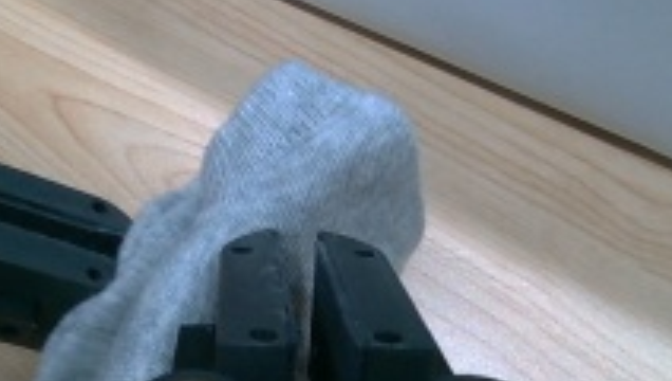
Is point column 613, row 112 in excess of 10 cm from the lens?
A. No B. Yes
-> B
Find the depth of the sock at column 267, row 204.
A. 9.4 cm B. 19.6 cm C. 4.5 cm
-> A
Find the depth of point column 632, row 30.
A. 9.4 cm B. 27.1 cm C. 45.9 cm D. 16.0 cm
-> D
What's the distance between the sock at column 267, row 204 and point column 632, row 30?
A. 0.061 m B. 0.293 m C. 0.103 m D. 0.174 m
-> C
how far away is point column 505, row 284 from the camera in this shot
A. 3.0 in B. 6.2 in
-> B
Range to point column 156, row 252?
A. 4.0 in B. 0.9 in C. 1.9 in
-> A
